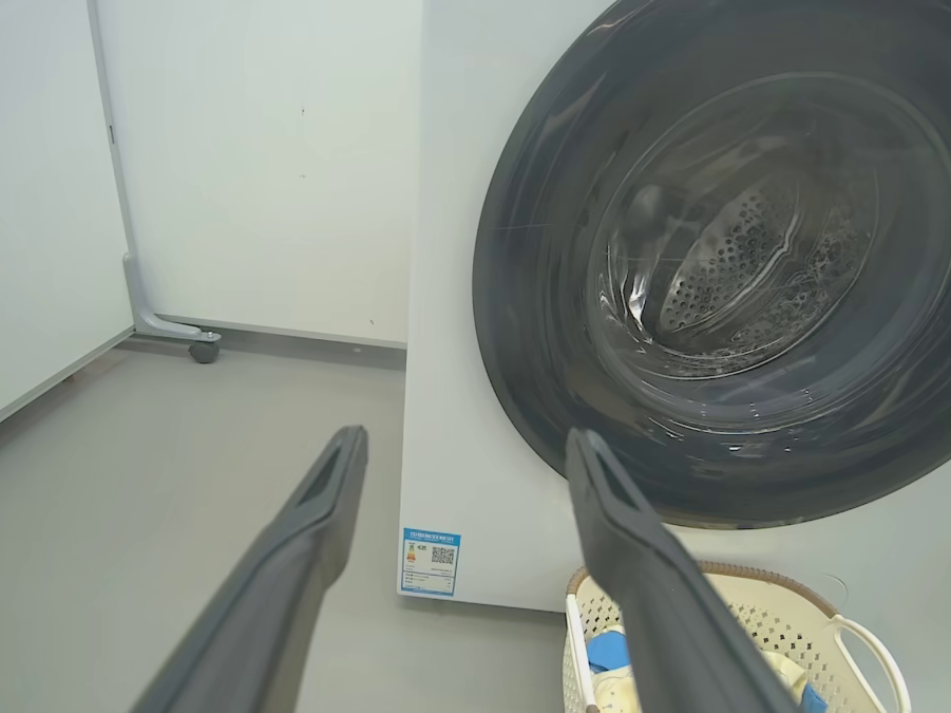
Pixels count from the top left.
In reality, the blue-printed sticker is 63 mm wide.
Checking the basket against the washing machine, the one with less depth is the washing machine.
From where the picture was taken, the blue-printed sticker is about 578 mm away.
